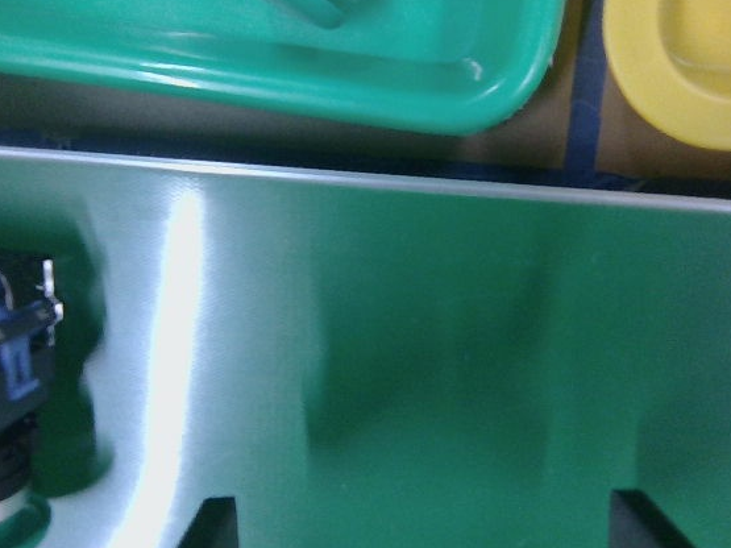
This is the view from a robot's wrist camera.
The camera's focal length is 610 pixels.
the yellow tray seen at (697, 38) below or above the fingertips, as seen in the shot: above
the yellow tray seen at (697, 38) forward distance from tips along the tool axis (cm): 4.3
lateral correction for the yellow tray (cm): right: 8.8
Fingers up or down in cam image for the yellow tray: up
